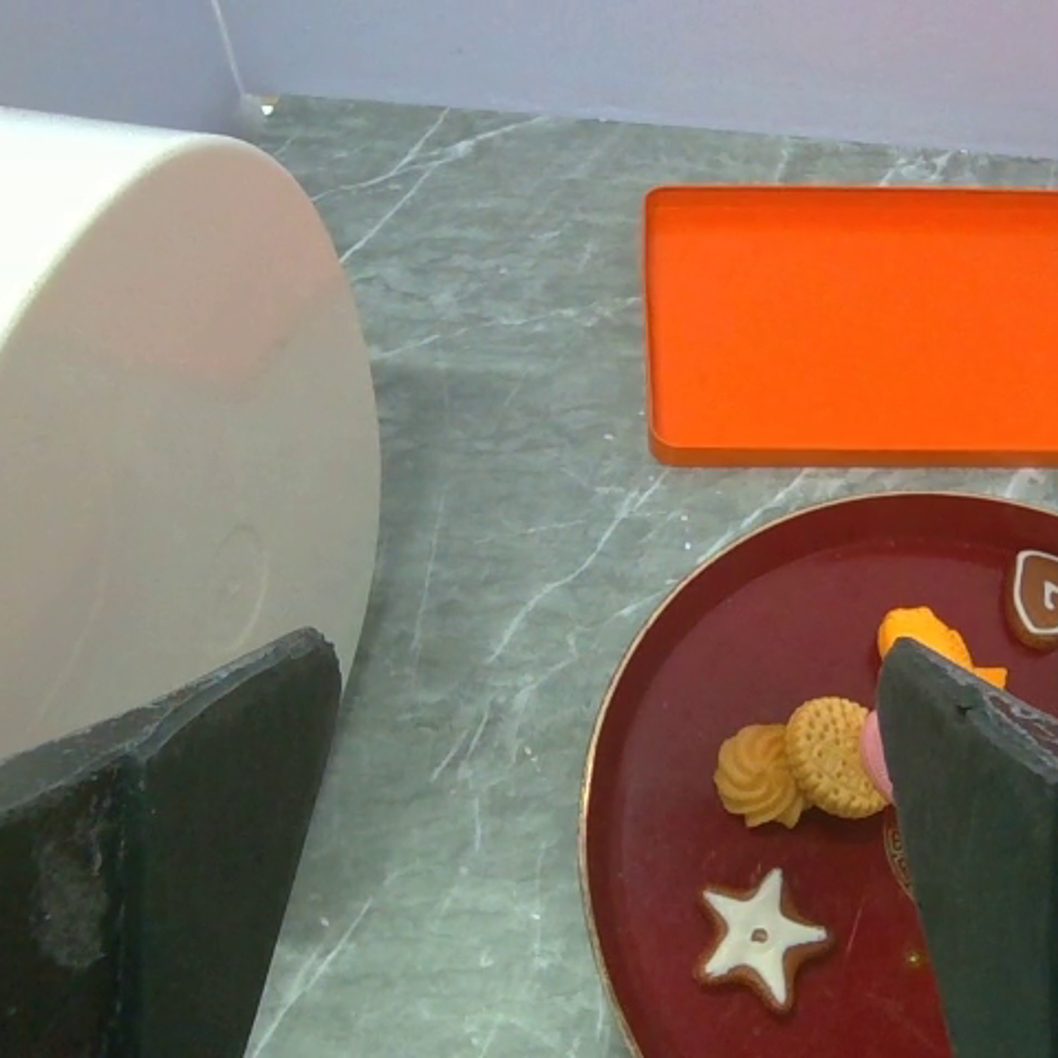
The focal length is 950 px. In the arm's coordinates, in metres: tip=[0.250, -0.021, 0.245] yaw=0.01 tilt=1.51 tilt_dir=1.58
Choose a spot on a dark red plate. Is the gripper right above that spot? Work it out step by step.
Dark red plate: pixel (752, 644)
Where the gripper would land: (598, 945)
Error right in the picture ~ 0.061 m
Error up in the picture ~ 0.127 m
Picture right, in the arm's axes = (cos(yaw), sin(yaw)) = (cos(0.01), sin(0.01)) = (1.000, 0.010)
Picture up, in the arm's axes = (-sin(yaw), cos(yaw)) = (-0.010, 1.000)
Move = error right * picture right + error up * picture up = 0.061 * (1.000, 0.010) + 0.127 * (-0.010, 1.000) = (0.060, 0.128) m
New position = tip + move = (0.250, -0.021) + (0.060, 0.128) = (0.310, 0.107) m
Length of the move = sqrt(0.060**2 + 0.128**2) = 0.141 m
Lined up (within 0.02 m)? 0.141 >= 0.02, so no
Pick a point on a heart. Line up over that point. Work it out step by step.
Heart: pixel (1056, 605)
Where the gripper would land: (598, 945)
Error right in the picture ~ 0.193 m
Error up in the picture ~ 0.144 m
Picture right, in the arm's axes = (cos(yaw), sin(yaw)) = (cos(0.01), sin(0.01)) = (1.000, 0.010)
Picture up, in the arm's axes = (-sin(yaw), cos(yaw)) = (-0.010, 1.000)
Move = error right * picture right + error up * picture up = 0.193 * (1.000, 0.010) + 0.144 * (-0.010, 1.000) = (0.192, 0.146) m
New position = tip + move = (0.250, -0.021) + (0.192, 0.146) = (0.442, 0.125) m
Length of the move = sqrt(0.192**2 + 0.146**2) = 0.241 m
Lined up already (within 0.02 m)? 0.241 >= 0.02, so no
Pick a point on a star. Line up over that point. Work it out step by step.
Star: pixel (765, 942)
Where the gripper would land: (598, 945)
Error right in the picture ~ 0.059 m
Error up in the picture ~ 0.004 m
Picture right, in the arm's axes = (cos(yaw), sin(yaw)) = (cos(0.01), sin(0.01)) = (1.000, 0.010)
Picture up, in the arm's axes = (-sin(yaw), cos(yaw)) = (-0.010, 1.000)
Move = error right * picture right + error up * picture up = 0.059 * (1.000, 0.010) + 0.004 * (-0.010, 1.000) = (0.059, 0.005) m
New position = tip + move = (0.250, -0.021) + (0.059, 0.005) = (0.309, -0.016) m
Length of the move = sqrt(0.059**2 + 0.005**2) = 0.059 m
Lined up already (within 0.02 m)? 0.059 >= 0.02, so no
